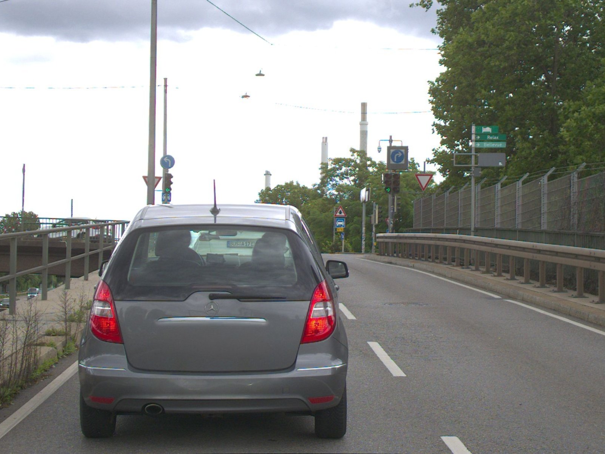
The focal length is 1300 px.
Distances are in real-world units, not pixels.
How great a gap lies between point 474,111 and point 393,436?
32.4 metres

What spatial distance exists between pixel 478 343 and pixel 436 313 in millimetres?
4037

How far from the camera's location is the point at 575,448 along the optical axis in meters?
8.55

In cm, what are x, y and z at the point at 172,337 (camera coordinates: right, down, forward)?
(-80, 68, 796)

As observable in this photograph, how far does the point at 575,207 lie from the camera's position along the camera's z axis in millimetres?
25401

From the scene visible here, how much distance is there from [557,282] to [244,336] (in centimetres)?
1776

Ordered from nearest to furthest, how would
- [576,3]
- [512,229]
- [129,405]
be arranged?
[129,405] → [512,229] → [576,3]

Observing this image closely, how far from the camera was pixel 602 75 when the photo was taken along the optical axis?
3679 cm

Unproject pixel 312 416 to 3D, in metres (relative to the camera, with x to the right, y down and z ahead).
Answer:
(0.06, 1.15, 7.92)

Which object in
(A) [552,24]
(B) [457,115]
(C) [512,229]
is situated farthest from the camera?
(B) [457,115]

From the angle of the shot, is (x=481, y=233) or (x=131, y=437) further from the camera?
(x=481, y=233)

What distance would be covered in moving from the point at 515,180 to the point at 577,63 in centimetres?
409

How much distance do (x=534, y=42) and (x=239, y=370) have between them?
29.8 metres

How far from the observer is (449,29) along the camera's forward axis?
143 ft

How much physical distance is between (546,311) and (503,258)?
39.4ft

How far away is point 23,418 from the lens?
369 inches

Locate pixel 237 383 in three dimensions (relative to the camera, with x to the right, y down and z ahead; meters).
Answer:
(-0.39, 0.94, 7.81)

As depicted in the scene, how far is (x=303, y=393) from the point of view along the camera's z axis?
789 cm

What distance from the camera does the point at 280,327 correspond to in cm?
795

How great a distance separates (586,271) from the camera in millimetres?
23767

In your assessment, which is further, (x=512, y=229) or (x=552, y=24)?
(x=552, y=24)

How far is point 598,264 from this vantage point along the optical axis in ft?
65.9

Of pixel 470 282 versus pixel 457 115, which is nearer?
pixel 470 282
